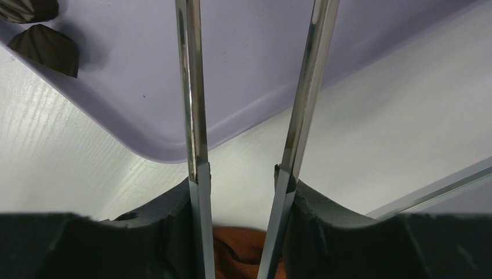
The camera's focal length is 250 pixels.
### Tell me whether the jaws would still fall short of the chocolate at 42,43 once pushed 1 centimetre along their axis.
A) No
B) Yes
B) Yes

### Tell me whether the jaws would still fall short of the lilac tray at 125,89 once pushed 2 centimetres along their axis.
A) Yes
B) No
A) Yes

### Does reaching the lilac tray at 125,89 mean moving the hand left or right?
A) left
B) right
A) left

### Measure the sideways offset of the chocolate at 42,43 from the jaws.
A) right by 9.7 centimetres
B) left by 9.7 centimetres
B) left by 9.7 centimetres

